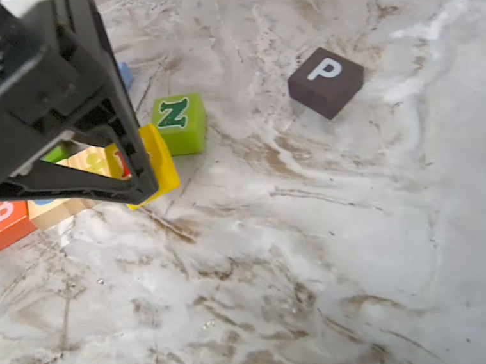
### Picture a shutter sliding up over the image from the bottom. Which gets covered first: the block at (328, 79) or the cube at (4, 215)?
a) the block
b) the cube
b

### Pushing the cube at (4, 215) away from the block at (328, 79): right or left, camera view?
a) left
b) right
a

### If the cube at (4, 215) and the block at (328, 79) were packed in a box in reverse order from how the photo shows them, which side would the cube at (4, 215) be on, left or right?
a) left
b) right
b

